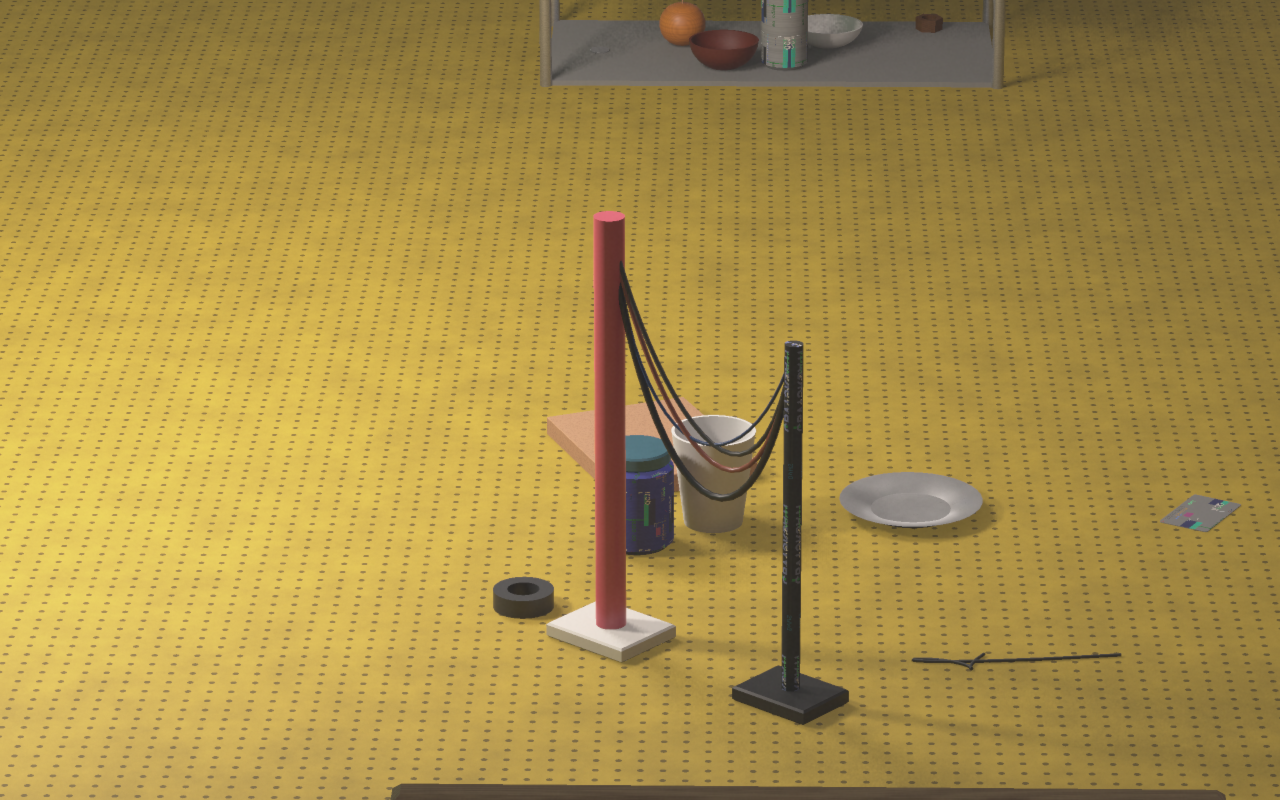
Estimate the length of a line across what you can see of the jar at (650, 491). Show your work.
Physical size ≈ 11.8 cm
Endpoints: (650, 436), (650, 553)
Size in the image = 553 - 436 = 117 px
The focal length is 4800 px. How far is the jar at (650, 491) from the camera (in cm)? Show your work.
Depth = focal length · physical size / size in the image = 4800 · 11.8 / 117 = 484.1 cm
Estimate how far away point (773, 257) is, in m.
5.697
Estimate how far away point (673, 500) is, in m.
4.866
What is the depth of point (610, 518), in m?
4.609
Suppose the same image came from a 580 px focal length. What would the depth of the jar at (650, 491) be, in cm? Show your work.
Depth = focal length · physical size / size in the image = 580 · 11.8 / 117 = 58.5 cm
